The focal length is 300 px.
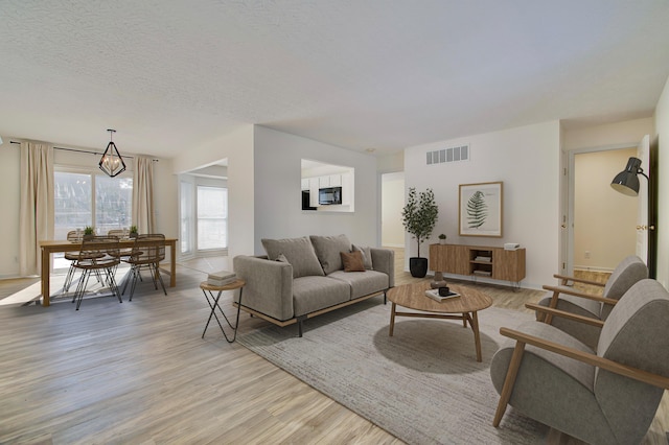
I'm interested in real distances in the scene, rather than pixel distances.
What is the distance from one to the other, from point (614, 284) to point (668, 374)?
49.2 inches

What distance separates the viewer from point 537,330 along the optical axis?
1861 millimetres

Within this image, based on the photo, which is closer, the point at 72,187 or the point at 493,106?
the point at 493,106

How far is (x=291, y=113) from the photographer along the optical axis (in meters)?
4.16

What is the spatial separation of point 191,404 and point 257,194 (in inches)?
126

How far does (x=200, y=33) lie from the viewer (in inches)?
92.8

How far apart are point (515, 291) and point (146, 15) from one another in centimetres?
547

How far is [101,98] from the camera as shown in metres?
3.63

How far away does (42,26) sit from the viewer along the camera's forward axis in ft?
7.35

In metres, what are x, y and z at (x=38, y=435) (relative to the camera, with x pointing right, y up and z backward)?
(-1.60, -1.15, -1.62)

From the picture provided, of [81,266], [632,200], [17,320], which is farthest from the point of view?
[632,200]

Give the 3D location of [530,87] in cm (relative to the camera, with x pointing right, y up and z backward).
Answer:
(216, 149, -332)

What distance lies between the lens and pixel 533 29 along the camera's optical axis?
2.31 meters

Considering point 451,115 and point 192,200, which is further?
point 192,200

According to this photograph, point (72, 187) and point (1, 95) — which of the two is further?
point (72, 187)

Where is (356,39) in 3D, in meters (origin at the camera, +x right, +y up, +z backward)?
(0.18, 1.47, -2.41)

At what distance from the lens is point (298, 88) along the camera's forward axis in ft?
11.0

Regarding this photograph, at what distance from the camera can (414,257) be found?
6.16 meters

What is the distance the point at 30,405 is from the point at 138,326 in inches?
53.9

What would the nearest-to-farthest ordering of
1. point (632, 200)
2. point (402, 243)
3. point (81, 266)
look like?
point (81, 266) < point (632, 200) < point (402, 243)

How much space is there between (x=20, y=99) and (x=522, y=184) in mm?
7014

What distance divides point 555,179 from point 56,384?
611 cm

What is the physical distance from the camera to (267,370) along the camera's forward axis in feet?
7.61
